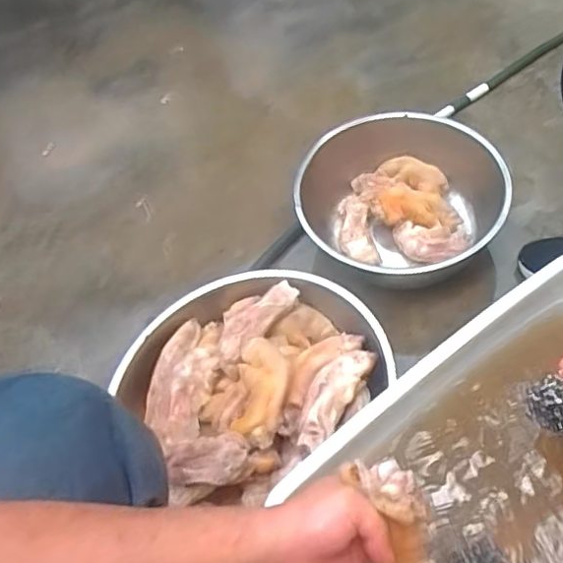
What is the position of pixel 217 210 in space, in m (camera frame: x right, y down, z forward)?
(-0.127, -0.153, 1.256)

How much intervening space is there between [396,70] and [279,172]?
0.422 meters

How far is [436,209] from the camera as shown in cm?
109.2

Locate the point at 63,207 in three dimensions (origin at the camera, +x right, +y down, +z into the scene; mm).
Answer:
(-453, -169, 1361)

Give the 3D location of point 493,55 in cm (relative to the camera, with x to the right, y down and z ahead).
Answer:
(53.5, -57.5, 136.5)

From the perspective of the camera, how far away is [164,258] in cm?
118.7

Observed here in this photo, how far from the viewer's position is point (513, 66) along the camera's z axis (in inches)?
52.54

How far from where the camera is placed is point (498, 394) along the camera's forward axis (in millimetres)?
708

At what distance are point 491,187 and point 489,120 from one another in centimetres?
21.5

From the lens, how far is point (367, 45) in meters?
1.485

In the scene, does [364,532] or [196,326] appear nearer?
[364,532]

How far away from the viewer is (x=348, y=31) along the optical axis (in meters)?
1.528

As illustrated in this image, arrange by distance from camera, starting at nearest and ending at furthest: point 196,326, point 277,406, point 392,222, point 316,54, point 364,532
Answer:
point 364,532 < point 277,406 < point 196,326 < point 392,222 < point 316,54

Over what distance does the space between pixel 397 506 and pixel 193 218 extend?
88.9cm

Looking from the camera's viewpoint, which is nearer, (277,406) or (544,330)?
(544,330)

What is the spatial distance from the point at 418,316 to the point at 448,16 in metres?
0.916

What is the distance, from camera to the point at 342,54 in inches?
58.61

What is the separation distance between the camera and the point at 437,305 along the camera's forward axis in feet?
3.384

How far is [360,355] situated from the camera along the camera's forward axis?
33.47 inches

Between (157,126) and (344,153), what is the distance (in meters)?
0.523

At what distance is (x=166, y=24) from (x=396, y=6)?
0.651m

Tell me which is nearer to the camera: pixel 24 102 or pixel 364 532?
pixel 364 532

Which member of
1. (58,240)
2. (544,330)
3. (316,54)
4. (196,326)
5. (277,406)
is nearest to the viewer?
(544,330)
